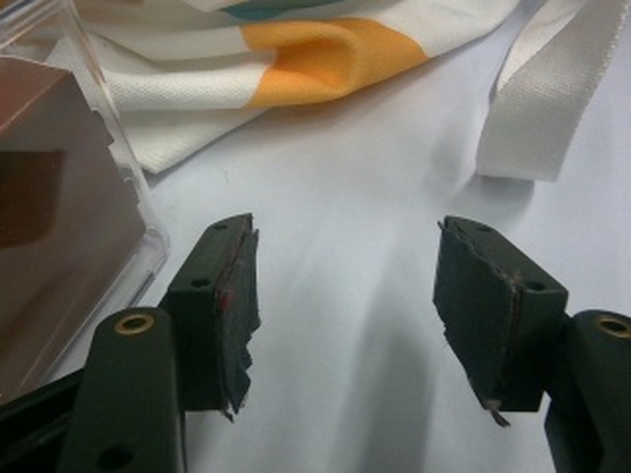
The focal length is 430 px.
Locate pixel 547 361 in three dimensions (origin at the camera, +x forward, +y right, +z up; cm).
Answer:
(7.2, 3.9, -2.1)

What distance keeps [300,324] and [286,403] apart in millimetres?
22

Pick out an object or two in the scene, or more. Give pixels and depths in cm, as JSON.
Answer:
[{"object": "white table sheet", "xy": [353, 198], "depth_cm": 14.8}]

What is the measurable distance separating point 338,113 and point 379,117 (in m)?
0.02

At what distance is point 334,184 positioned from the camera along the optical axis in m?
0.15

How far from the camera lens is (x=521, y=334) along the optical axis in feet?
0.23

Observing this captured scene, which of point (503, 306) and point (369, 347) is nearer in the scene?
point (503, 306)

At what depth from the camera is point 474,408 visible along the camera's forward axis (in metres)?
0.11

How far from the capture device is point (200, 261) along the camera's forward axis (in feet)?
0.25

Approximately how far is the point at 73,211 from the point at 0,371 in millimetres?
38

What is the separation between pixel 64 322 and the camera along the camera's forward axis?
106 mm

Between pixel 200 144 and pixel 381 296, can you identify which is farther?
pixel 200 144

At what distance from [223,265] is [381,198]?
8.6 cm

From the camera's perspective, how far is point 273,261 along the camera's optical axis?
0.13 m

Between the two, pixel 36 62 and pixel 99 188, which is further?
pixel 99 188

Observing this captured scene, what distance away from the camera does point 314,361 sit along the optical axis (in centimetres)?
11.5

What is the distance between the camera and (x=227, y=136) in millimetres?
163

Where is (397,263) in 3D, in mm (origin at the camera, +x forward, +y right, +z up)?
(134, 25, -8)
